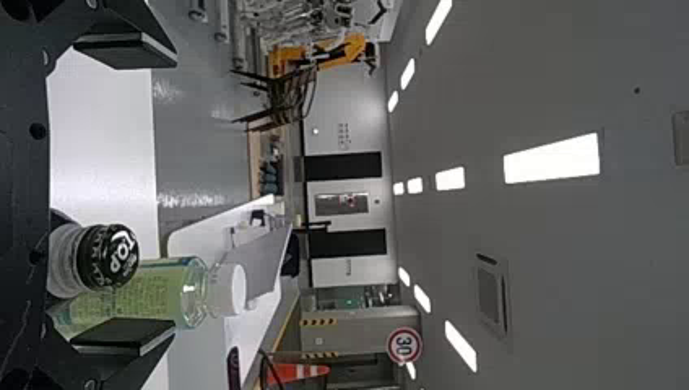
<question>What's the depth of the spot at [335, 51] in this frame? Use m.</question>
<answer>4.850 metres</answer>
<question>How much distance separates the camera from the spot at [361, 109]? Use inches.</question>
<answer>323.0 inches</answer>
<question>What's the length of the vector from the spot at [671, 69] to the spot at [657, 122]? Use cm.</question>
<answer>23.2 centimetres</answer>
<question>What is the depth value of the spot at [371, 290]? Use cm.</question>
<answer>812.2 centimetres</answer>
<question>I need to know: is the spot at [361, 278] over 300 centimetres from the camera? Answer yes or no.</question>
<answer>yes</answer>
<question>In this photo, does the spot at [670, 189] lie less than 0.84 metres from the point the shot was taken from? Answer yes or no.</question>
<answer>no</answer>
